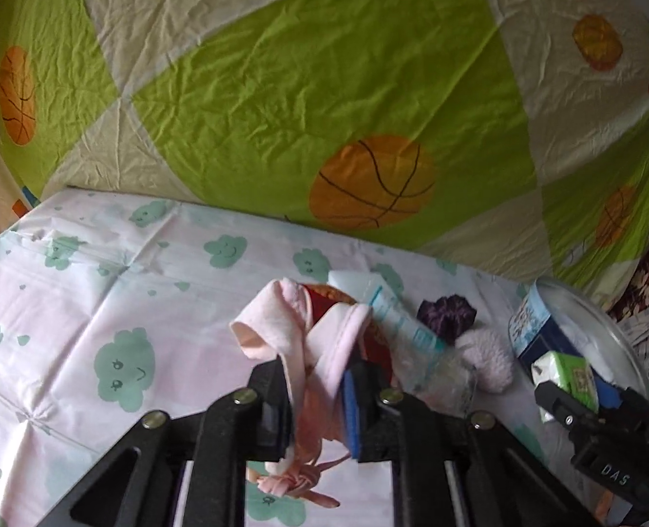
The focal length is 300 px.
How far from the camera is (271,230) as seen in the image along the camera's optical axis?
0.365m

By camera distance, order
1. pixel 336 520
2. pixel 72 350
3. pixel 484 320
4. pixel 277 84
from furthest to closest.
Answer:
pixel 484 320, pixel 277 84, pixel 72 350, pixel 336 520

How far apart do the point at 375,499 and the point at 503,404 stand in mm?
166

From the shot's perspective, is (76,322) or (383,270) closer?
(76,322)

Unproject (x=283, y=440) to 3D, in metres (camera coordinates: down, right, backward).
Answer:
(0.046, -0.010, -0.067)

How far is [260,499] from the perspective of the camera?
0.122 metres

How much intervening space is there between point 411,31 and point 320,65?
4.17 inches

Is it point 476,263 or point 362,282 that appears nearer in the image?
point 362,282

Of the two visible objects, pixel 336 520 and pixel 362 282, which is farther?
pixel 362 282

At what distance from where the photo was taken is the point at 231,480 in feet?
0.153

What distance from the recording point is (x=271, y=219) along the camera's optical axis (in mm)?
377

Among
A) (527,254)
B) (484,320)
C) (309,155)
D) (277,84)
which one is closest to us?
(277,84)

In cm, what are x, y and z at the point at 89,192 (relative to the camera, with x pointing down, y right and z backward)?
(-10.1, -33.3, -31.7)

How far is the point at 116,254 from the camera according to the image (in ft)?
0.801

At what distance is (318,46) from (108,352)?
1.059 ft

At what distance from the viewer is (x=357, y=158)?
31.5cm

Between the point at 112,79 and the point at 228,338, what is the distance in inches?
12.49

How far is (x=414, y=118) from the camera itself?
0.287m

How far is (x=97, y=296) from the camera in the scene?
19.4cm

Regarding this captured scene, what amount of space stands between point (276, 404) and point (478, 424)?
0.056m

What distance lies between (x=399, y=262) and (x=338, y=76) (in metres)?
0.247

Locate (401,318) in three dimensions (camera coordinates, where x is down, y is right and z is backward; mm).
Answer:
(41, 58, -214)

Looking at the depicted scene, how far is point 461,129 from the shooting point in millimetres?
295
